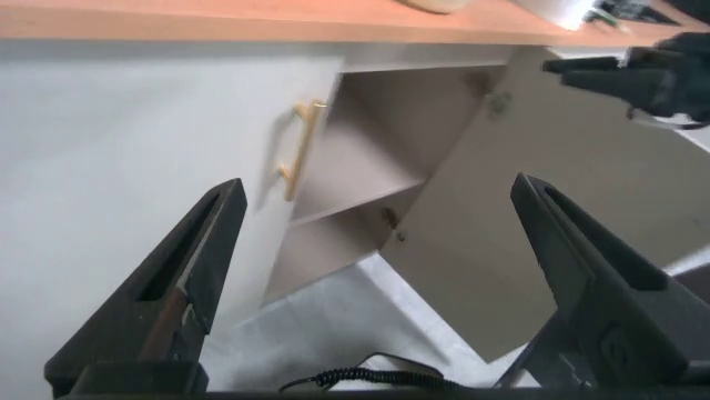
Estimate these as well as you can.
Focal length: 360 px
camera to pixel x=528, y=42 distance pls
512 millimetres
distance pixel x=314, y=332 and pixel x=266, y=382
163 millimetres
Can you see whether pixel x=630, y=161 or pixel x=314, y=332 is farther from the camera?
pixel x=314, y=332
